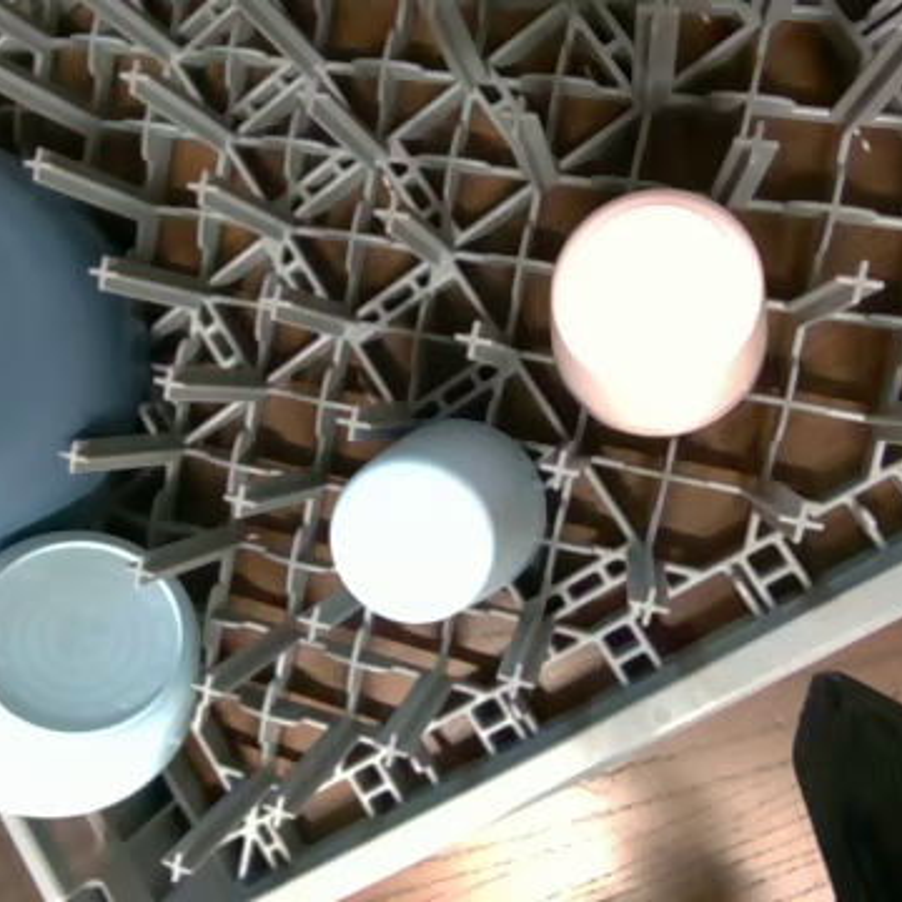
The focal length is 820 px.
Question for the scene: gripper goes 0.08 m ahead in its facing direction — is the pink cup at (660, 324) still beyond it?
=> Yes.
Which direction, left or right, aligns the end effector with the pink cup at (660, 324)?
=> Right.
